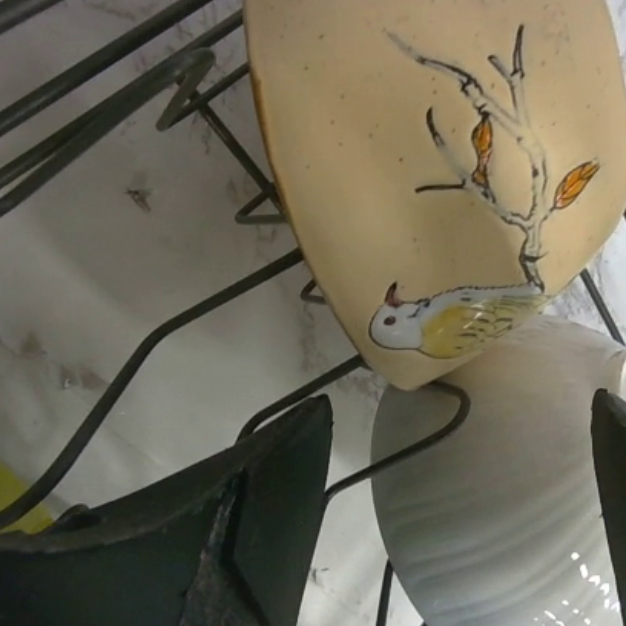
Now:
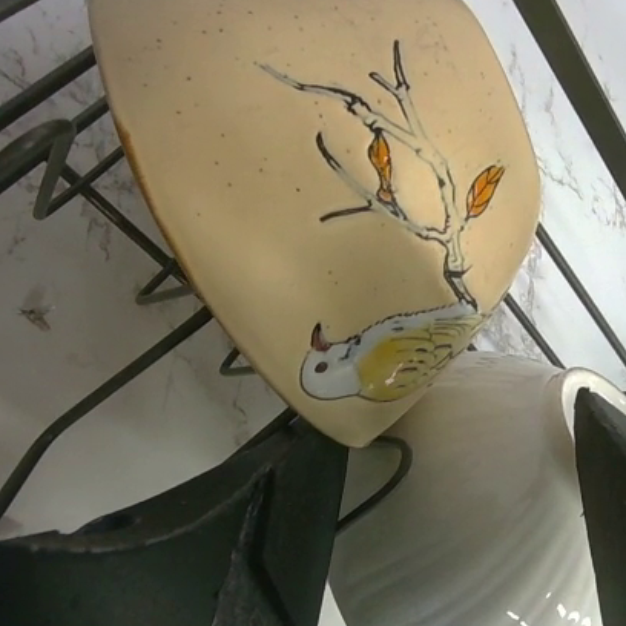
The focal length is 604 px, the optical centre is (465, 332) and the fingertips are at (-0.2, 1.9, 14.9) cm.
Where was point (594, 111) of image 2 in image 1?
out of view
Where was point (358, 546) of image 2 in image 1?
[405, 478]
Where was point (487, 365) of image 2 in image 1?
[550, 330]
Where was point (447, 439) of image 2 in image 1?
[502, 395]
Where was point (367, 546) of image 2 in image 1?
[413, 479]
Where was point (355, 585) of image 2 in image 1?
[396, 511]
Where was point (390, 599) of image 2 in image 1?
[426, 530]
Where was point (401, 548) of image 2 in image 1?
[443, 487]
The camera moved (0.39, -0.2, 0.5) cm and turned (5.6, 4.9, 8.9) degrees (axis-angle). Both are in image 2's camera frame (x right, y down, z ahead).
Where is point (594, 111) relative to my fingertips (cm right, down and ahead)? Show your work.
Match in image 1: out of view, so can't triangulate
Depth by eye ≈ 16.0 cm
Right of the camera = (x − centre x) × depth / focal length = (594 − 465) × 16.0 / 604 = 3.4 cm
Down from the camera = (y − centre y) × depth / focal length = (111 − 332) × 16.0 / 604 = -5.9 cm
From the fingertips = (right, down, depth) − fingertips = (3.4, -5.9, 16.0) − (-0.2, 1.9, 14.9) = (3.6, -7.8, 1.1) cm
Between the fingers? no
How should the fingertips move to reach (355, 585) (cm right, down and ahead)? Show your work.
Match in image 1: (396, 511)
Lens distortion: small
Corrected for the turn = (396, 511) rotated by (-5.6, -4.9, -8.9) degrees = (375, 593)
Disparity in x = 375 − 355 = 20 px
Pixels from centre = 375 − 465 = -90 px
Depth = (focal length × move right − pixels from centre × move ahead) / disparity = (604 × 0.39 − (-90) × 0.5) / 20 = (235.56 − (-45)) / 20 = 280.56 / 20 = 14.0 cm
Right of the camera = (x − centre x) × depth / focal length = (355 − 465) × 14.0 / 604 = -2.5 cm
Down from the camera = (y − centre y) × depth / focal length = (585 − 332) × 14.0 / 604 = 5.9 cm
From the fingertips = (right, down, depth) − fingertips = (-2.5, 5.9, 14.0) − (-0.2, 1.9, 14.9) = (-2.3, 4.0, -0.9) cm
Between the fingers? no
